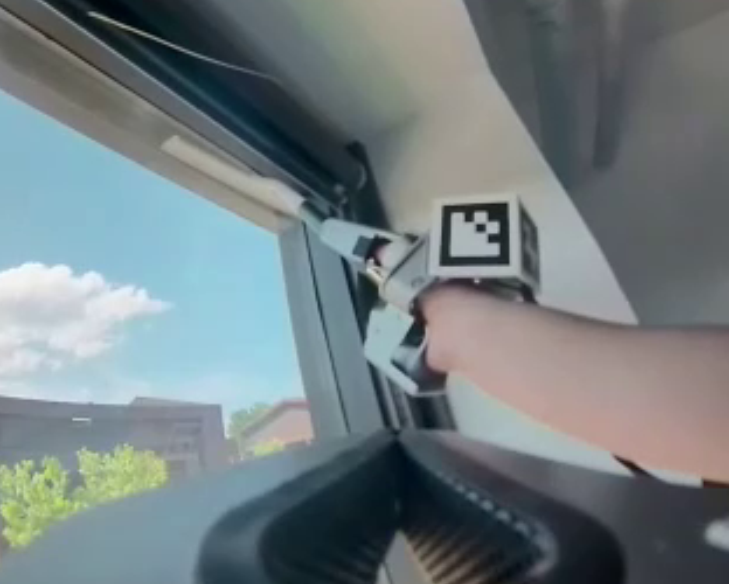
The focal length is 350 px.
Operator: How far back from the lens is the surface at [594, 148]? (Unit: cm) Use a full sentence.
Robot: Along the camera's viewing axis, the surface at [594, 148] is 103.7 cm out.
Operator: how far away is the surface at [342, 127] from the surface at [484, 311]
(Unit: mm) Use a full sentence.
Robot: A string stretched from the surface at [484, 311] to the surface at [342, 127] would measure 431 mm.
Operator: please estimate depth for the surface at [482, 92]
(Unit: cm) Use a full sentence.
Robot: The range from the camera to the surface at [482, 92] is 50.7 cm.
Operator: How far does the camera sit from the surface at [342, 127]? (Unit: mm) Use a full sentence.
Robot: In camera coordinates, the surface at [342, 127] has a depth of 545 mm.
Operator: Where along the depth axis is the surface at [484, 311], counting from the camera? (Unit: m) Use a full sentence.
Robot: The range from the camera to the surface at [484, 311] is 0.249 m.
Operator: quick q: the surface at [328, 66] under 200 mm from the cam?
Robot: no
